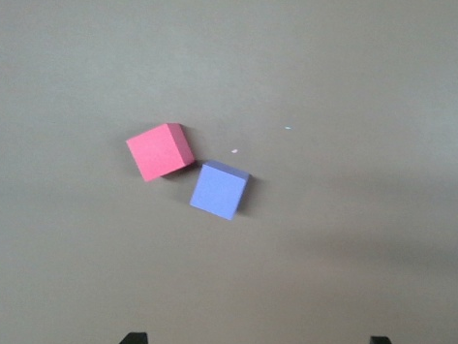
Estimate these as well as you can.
Edge to edge, the pink block at (160, 150) spans 7cm.
From where the picture was taken, the pink block at (160, 150) is about 49cm away.
In this image, the depth of the light blue cube at (218, 192) is roughly 50cm.
